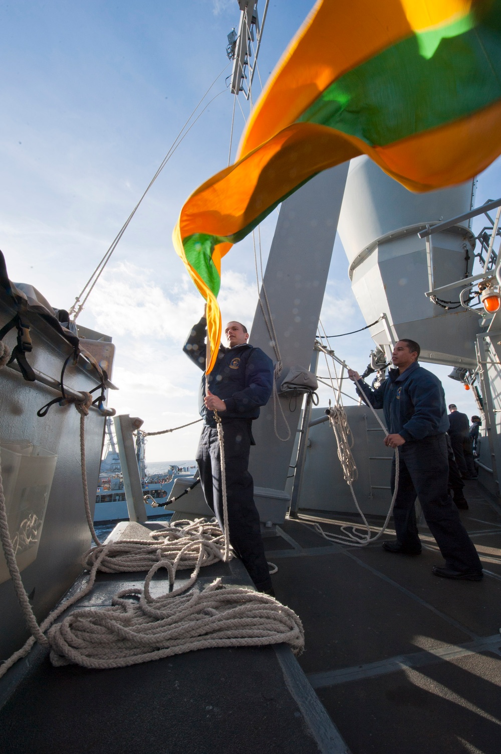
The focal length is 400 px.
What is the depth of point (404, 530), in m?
3.066
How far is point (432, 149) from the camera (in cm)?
185.3
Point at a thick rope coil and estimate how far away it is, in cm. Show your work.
Pixel: (173, 627)
Edge pixels: (49, 638), (295, 616)
Apparent size = √((295 − 49)² + (638 − 616)²) = 247 px
Physical size ≈ 93.4 cm
Depth = focal length × physical size / apparent size = 400 × 93.4 / 247 = 151.3 cm
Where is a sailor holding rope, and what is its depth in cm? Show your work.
Pixel: (235, 416)
Edge pixels: (226, 326), (260, 590)
Apparent size = √((260 − 226)² + (590 − 326)²) = 266 px
Physical size ≈ 167.2 cm
Depth = focal length × physical size / apparent size = 400 × 167.2 / 266 = 251.4 cm
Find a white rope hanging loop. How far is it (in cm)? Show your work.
Pixel: (351, 473)
Edge pixels: (322, 328), (361, 547)
Apparent size = √((361 − 322)² + (547 − 328)²) = 222 px
Physical size ≈ 219.3 cm
Depth = focal length × physical size / apparent size = 400 × 219.3 / 222 = 395.1 cm
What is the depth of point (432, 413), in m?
2.817
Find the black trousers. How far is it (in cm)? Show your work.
Pixel: (234, 494)
Edge pixels: (216, 430), (258, 588)
Apparent size = √((258 − 216)² + (588 − 430)²) = 163 px
Physical size ≈ 99.2 cm
Depth = focal length × physical size / apparent size = 400 × 99.2 / 163 = 243.4 cm
